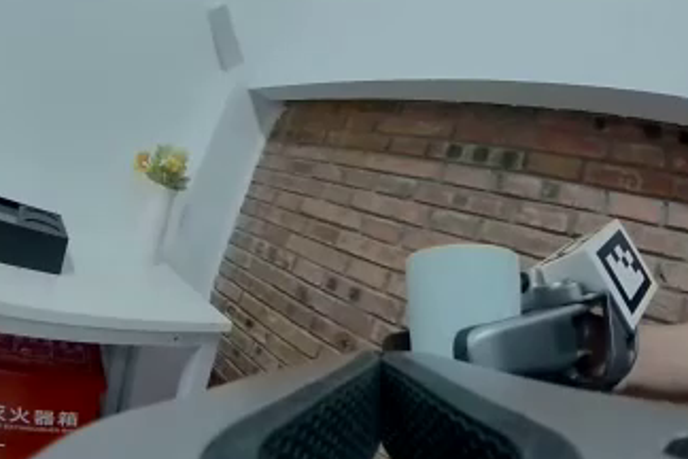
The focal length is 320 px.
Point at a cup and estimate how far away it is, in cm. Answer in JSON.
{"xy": [461, 298], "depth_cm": 17.6}
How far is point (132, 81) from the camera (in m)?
0.845
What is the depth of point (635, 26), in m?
0.494
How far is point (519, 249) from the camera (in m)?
0.627
